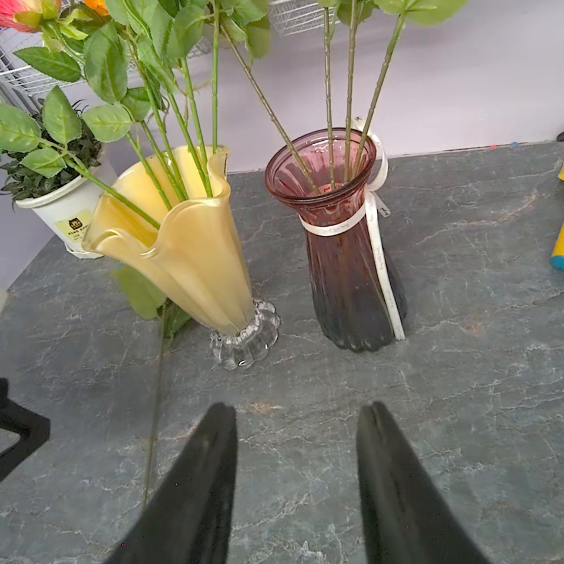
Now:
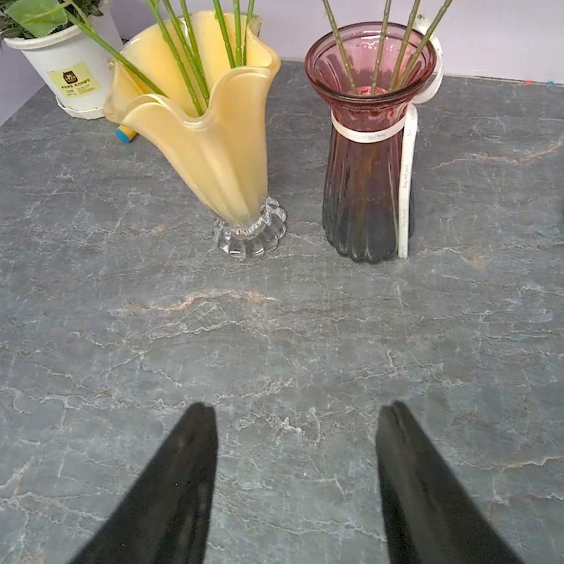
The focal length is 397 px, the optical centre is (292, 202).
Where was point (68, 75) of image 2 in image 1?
[73, 221]
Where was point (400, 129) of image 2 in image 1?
[362, 217]
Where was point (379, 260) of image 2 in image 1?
[378, 346]
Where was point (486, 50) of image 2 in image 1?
[445, 127]
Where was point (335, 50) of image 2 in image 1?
[292, 159]
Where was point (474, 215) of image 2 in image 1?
[465, 283]
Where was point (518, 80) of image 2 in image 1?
[483, 147]
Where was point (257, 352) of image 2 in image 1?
[268, 469]
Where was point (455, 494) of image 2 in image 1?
on the gripper
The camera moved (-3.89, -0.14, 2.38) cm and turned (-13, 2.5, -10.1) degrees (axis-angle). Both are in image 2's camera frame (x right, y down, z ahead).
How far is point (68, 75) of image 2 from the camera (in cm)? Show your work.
Match in image 1: (73, 221)
Lens distortion: small, but non-square pixels can throw off triangulation
Depth by eye ≈ 60.9 cm
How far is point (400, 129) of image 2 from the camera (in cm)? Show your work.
Match in image 1: (362, 217)
Lens distortion: small
With the camera's turn undone = (362, 217) rotated by (13, -2.5, 10.1) degrees = (349, 137)
Disparity in x = 349 - 400 = -51 px
Pixels from centre = 349 - 292 = 57 px
Depth = (focal length * move right - pixels from centre * move ahead) / disparity = (397 * (-3.89) - 57 * 2.38) / (-51) = (-1544.33 - 135.66) / (-51) = -1679.99 / (-51) = 32.9 cm
